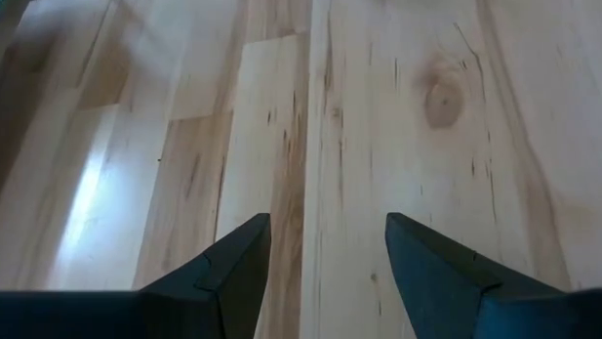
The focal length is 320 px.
Question: In terms of distance from the camera, by what margin does the spot at pixel (216, 38) exceed the spot at pixel (316, 173)? Report lengths in centimetres.
Answer: 5.8 cm.

Question: Do you think the spot at pixel (164, 51) or the spot at pixel (460, 101) is closer to the camera?
Answer: The spot at pixel (460, 101).

Question: How far does the spot at pixel (192, 45) lie from the point of view of this shot? Report lengths in centimetres.
Answer: 21.3 cm.

Question: How far back from the lens is the spot at pixel (129, 42)? Report lengths in centimetres.
Answer: 23.4 cm.

Question: Looking at this photo, what's the depth of the spot at pixel (477, 10)? Report lengths in centimetres.
Answer: 16.1 cm.

Question: Measure how far the spot at pixel (316, 173) and the spot at pixel (129, 42) are from each other. Report lengths in centimetres.
Answer: 18.5 cm.

Question: The spot at pixel (477, 10) and the spot at pixel (192, 45): distance? Report lengths in centimetres.
Answer: 17.1 cm.

